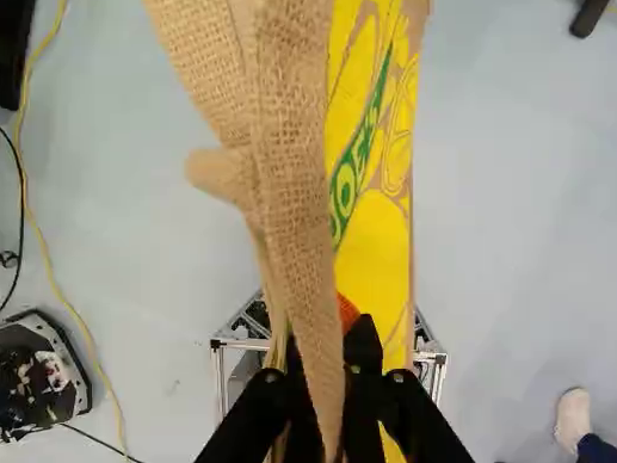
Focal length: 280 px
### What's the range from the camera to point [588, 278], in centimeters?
Approx. 102.5 centimeters.

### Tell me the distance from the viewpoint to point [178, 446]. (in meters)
Approx. 1.405 meters.

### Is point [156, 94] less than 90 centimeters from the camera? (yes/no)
No.

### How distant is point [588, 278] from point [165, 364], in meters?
Approx. 1.871 meters.

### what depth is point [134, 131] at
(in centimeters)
Approx. 121.1 centimeters.

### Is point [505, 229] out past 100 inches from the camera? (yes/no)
No.

